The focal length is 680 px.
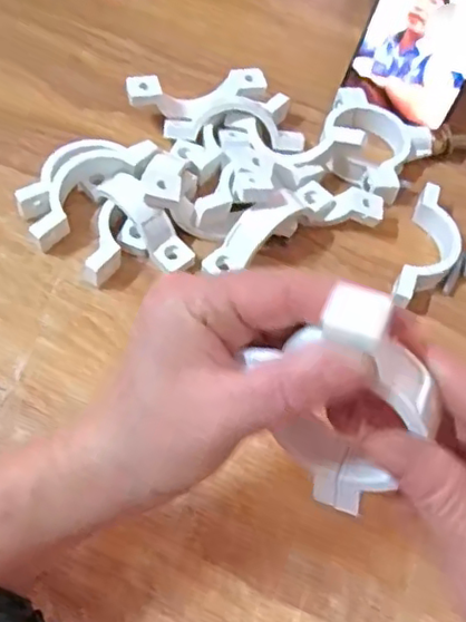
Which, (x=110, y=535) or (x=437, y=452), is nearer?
(x=437, y=452)

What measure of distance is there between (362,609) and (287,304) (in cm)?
15.9

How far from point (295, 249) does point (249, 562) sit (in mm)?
175

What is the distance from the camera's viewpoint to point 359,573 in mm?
309

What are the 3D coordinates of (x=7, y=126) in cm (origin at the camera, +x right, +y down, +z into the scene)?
(-14.7, -12.0, 43.0)

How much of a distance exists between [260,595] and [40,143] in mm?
295

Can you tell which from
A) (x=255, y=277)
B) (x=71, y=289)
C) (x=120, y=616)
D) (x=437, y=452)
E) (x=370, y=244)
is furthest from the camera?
(x=370, y=244)

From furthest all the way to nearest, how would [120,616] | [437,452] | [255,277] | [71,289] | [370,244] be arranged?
[370,244] → [71,289] → [120,616] → [255,277] → [437,452]

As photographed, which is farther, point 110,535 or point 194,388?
point 110,535

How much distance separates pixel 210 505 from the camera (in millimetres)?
319

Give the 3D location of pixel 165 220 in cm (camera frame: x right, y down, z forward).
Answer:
(-3.8, -5.1, 38.1)

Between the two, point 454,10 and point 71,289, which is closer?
point 71,289

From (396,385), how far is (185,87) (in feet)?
1.071

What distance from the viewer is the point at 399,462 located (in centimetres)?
20.1

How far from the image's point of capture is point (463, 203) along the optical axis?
0.436 meters

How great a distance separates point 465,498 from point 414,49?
0.335 meters

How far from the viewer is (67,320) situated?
0.359 meters

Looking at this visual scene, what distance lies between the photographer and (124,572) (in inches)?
11.73

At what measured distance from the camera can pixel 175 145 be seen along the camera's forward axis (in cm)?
42.6

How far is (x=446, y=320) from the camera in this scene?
1.283 feet

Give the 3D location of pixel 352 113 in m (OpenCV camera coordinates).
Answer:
(0.079, -0.131, 0.451)

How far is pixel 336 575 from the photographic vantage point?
1.011 ft

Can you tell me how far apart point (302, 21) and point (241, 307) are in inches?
15.06
